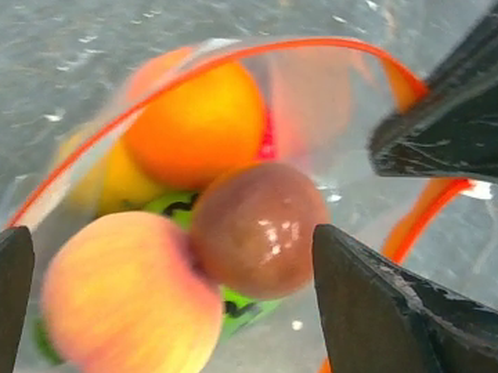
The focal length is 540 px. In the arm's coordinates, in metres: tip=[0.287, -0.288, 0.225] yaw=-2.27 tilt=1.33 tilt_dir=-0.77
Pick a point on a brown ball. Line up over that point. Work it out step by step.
Brown ball: at (257, 216)
Going straight down, the gripper lands at: (126, 291)
Gap right in the picture ≈ 0.046 m
Gap up in the picture ≈ 0.026 m
Picture right, in the arm's axes = (cos(yaw), sin(yaw)) = (cos(-2.27), sin(-2.27)) = (-0.644, -0.765)
Picture up, in the arm's axes = (-sin(yaw), cos(yaw)) = (0.765, -0.644)
Move = gap right × picture right + gap up × picture up = 0.046 × (-0.644, -0.765) + 0.026 × (0.765, -0.644) = (-0.010, -0.052) m
New position = tip + move = (0.287, -0.288) + (-0.010, -0.052) = (0.277, -0.340) m
Length of the move = √((-0.010)² + (-0.052)²) = 0.053 m
Lined up before the move (within 0.02 m)? 0.053 ≥ 0.02, so no
